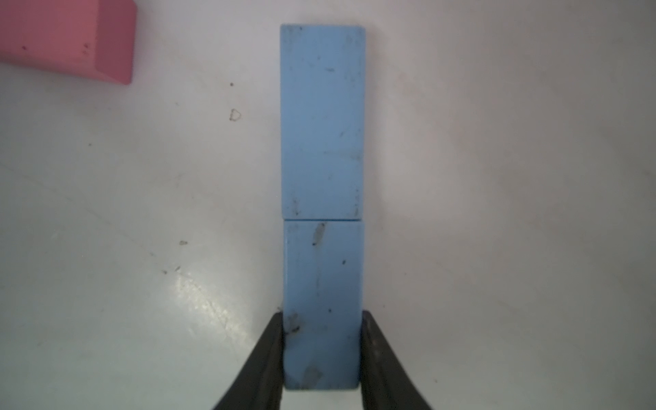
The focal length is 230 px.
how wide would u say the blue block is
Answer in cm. 2.8
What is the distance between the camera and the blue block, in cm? 8.3
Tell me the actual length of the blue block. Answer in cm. 5.8
